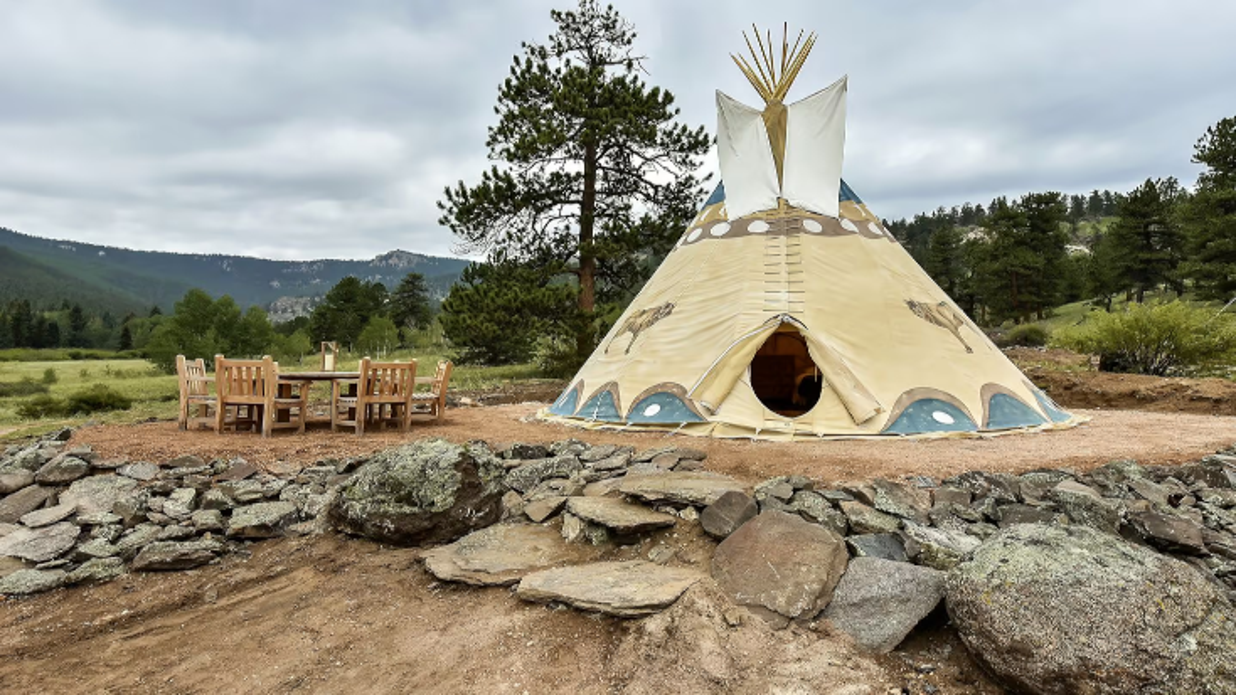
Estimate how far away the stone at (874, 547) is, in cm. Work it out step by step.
Edges: (846, 541), (905, 548)
Physical size: about 31.4 cm
Apparent size = sqrt((905 - 846)^2 + (548 - 541)^2) = 59 px
Focal length: about 630 px
Depth = focal length * physical size / apparent size = 630 * 31.4 / 59 = 335.3 cm
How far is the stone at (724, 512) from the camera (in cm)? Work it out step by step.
Edges: (704, 533), (752, 496)
Physical size: about 34.7 cm
Apparent size = sqrt((752 - 704)^2 + (533 - 496)^2) = 61 px
Depth = focal length * physical size / apparent size = 630 * 34.7 / 61 = 358.4 cm
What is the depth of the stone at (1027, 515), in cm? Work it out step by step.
Edges: (998, 520), (1056, 514)
Physical size: about 33.7 cm
Apparent size = sqrt((1056 - 998)^2 + (520 - 514)^2) = 58 px
Depth = focal length * physical size / apparent size = 630 * 33.7 / 58 = 366.1 cm
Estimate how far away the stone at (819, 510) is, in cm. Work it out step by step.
Edges: (791, 499), (848, 525)
Physical size: about 36.1 cm
Apparent size = sqrt((848 - 791)^2 + (525 - 499)^2) = 63 px
Depth = focal length * physical size / apparent size = 630 * 36.1 / 63 = 361.0 cm
